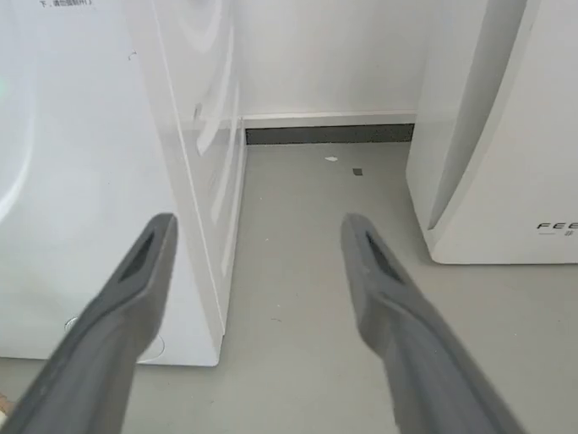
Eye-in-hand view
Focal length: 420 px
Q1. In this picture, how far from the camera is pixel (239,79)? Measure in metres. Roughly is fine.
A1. Approx. 0.77 metres.

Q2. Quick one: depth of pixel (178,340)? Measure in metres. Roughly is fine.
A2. Approx. 0.47 metres.

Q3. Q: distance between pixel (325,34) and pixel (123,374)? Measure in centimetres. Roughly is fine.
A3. Approx. 75 centimetres.

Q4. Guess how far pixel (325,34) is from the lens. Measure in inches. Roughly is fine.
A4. Approx. 29 inches.

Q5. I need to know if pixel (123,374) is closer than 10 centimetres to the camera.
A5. Yes.

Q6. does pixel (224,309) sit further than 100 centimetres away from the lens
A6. No.

